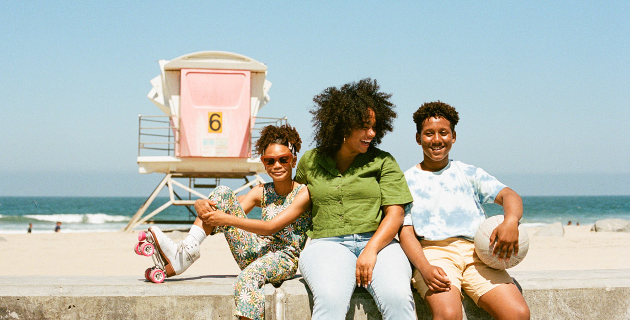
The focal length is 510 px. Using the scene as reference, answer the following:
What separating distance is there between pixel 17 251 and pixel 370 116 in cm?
1139

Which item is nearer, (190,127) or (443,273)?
(443,273)

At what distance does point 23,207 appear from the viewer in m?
56.6

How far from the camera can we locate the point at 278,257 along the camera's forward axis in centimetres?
357

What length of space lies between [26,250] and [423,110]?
38.1ft

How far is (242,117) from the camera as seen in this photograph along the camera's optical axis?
13.8 metres

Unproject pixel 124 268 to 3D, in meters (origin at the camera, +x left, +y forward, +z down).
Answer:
(3.46, 9.27, 1.97)

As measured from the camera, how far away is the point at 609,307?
365 cm

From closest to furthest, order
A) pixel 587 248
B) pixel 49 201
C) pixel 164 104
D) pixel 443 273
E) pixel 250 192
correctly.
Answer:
pixel 443 273, pixel 250 192, pixel 587 248, pixel 164 104, pixel 49 201

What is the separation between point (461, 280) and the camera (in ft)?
10.8

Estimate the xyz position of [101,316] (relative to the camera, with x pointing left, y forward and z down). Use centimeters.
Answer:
(144, 343, 106)

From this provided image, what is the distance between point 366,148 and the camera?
352 cm

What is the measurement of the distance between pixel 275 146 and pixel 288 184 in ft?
0.98

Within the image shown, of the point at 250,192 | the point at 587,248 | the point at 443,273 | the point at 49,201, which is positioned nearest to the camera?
the point at 443,273

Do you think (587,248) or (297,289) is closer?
(297,289)

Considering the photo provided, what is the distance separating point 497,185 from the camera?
11.6 ft

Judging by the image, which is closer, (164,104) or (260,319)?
(260,319)

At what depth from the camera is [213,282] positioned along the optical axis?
3650 mm

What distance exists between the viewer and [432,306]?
10.1ft

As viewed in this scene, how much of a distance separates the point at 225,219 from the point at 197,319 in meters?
0.70

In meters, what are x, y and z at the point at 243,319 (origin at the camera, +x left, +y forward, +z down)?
(0.45, 3.19, 1.00)

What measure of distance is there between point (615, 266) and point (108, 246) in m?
11.3

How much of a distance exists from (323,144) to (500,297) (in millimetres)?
1527
